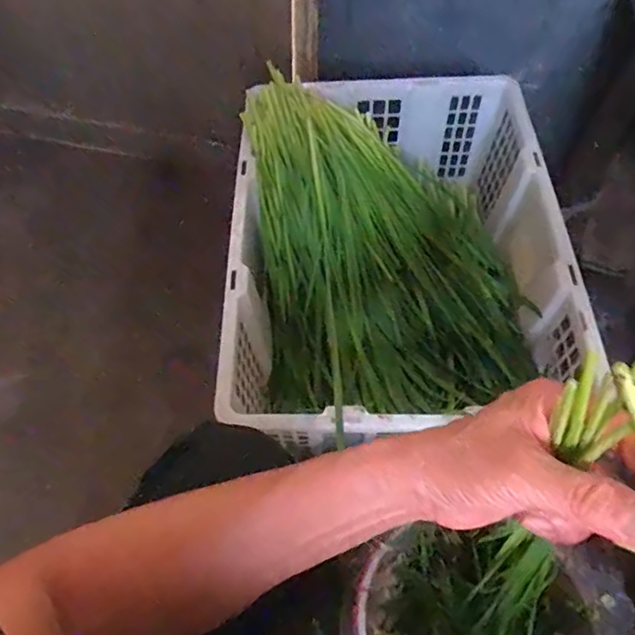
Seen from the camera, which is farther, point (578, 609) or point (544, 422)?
point (578, 609)

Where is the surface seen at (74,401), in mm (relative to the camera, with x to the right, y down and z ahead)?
(-443, 154, 972)

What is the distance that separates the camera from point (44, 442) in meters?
0.958

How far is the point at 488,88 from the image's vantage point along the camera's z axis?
69.5 cm

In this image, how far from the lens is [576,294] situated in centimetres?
51.4

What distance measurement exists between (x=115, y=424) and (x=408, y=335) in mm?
653

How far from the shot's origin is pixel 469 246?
65.7 cm

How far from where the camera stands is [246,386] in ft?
1.735

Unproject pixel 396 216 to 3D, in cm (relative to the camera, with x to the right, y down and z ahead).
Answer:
(9.1, -11.6, 62.9)

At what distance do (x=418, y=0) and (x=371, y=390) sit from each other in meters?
0.553

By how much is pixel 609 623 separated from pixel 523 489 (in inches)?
15.97

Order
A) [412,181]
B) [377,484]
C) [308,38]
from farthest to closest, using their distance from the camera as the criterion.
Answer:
[308,38], [412,181], [377,484]

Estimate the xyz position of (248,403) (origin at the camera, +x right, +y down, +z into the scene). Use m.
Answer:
(-0.066, 0.083, 0.519)

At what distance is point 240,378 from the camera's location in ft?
1.670

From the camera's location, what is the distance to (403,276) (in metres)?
0.607

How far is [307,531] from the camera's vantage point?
12.02 inches

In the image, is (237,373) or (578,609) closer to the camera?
(237,373)

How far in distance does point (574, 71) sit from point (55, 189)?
0.918 meters

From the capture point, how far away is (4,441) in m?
0.922

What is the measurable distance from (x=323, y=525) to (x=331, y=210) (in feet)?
1.208

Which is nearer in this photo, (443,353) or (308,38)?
(443,353)

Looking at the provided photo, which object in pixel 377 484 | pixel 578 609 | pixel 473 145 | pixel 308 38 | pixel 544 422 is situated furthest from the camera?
pixel 308 38

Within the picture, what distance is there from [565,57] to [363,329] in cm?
55.3
